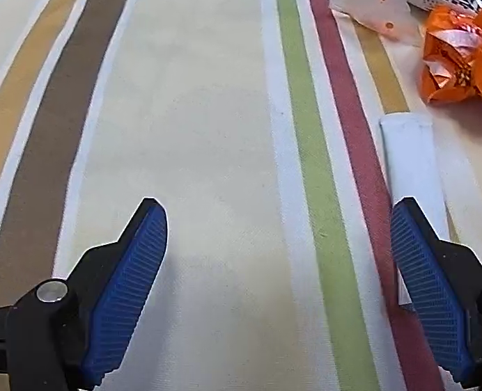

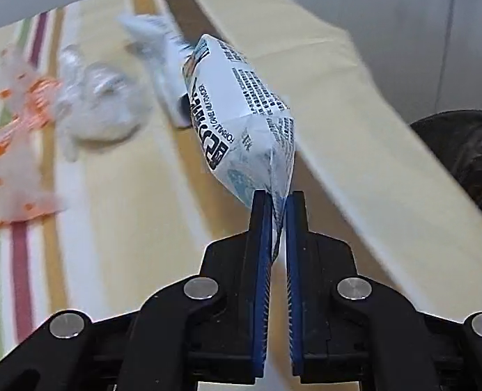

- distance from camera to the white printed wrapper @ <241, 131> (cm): 14
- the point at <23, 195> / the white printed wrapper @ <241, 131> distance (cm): 14
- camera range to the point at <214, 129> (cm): 14
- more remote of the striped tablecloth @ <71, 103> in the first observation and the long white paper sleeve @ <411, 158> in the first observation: striped tablecloth
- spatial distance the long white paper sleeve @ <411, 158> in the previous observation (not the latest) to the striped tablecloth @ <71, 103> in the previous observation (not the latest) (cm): 16
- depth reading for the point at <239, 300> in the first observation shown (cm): 14
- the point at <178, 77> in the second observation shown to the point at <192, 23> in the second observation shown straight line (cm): 12
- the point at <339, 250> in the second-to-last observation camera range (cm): 15
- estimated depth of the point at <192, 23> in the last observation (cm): 34
